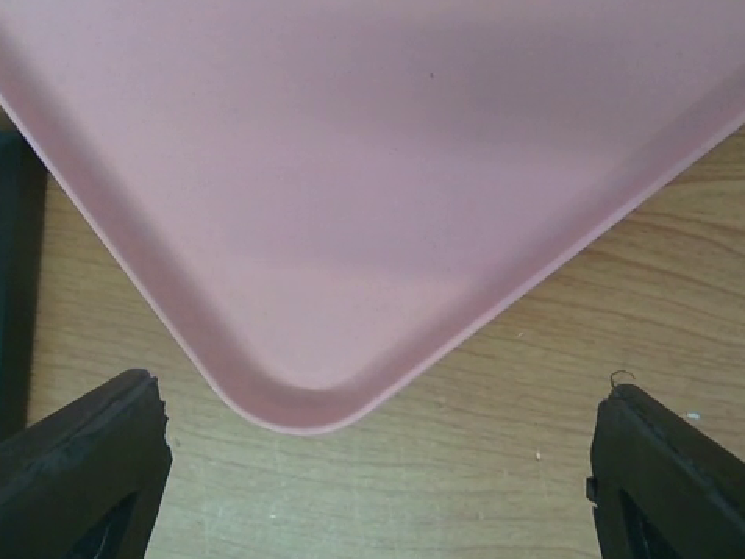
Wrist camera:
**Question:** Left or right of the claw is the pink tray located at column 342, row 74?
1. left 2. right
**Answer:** 1.

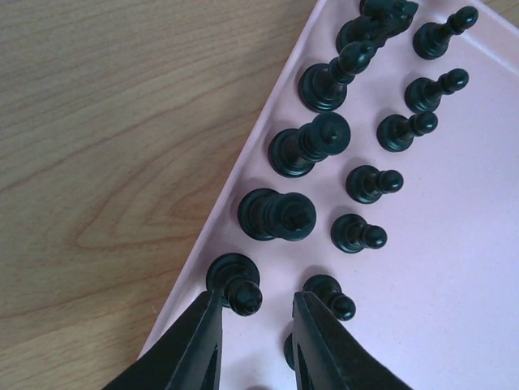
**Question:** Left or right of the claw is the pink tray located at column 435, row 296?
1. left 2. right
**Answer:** 2.

